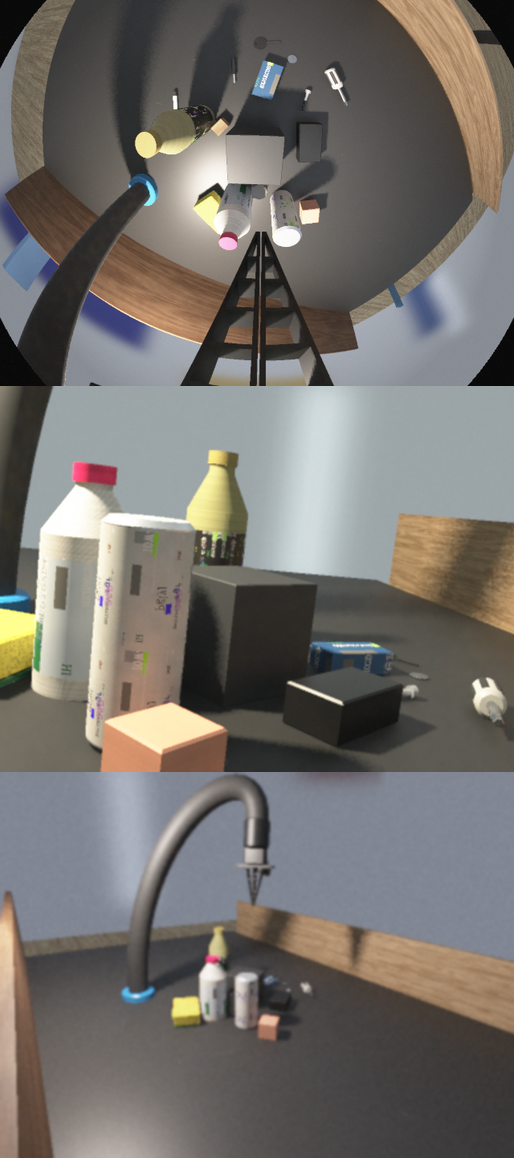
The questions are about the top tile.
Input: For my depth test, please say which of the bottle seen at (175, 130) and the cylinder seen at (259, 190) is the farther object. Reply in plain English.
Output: In this photo, of the bottle seen at (175, 130) and the cylinder seen at (259, 190), the more distant one is the cylinder.
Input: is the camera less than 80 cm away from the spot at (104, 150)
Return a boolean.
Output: true
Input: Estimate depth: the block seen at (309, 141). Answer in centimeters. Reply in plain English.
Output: The camera sees the block seen at (309, 141) at a depth of 32.2 cm.
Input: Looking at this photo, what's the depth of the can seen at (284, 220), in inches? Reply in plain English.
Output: The estimated depth of the can seen at (284, 220) from the camera is 12.3 in.
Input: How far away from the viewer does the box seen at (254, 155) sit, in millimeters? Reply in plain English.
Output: The box seen at (254, 155) has a depth from the camera of 277 mm.
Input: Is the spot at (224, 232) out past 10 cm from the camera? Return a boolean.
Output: true
